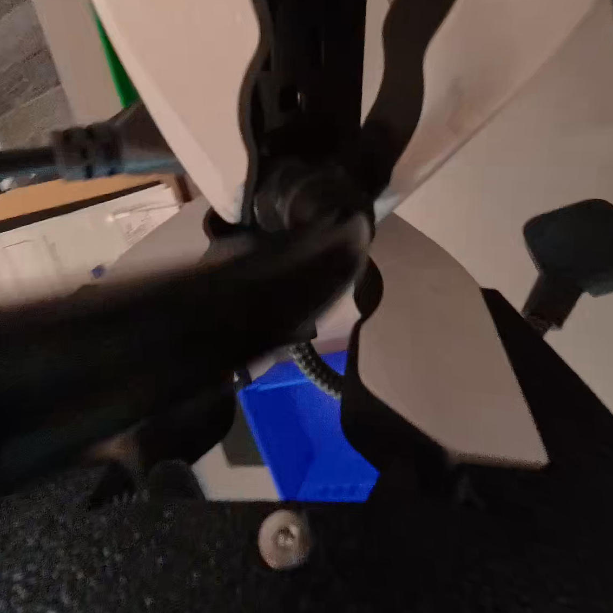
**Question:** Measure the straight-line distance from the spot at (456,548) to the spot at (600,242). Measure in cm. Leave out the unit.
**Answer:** 15

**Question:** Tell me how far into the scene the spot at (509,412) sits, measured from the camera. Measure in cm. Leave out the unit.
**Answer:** 7

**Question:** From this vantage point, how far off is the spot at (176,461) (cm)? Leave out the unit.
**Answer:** 6

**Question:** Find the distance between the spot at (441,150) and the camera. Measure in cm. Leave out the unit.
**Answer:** 7

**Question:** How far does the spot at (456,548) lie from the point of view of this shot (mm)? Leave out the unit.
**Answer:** 54

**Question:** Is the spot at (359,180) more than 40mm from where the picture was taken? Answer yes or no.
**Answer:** yes

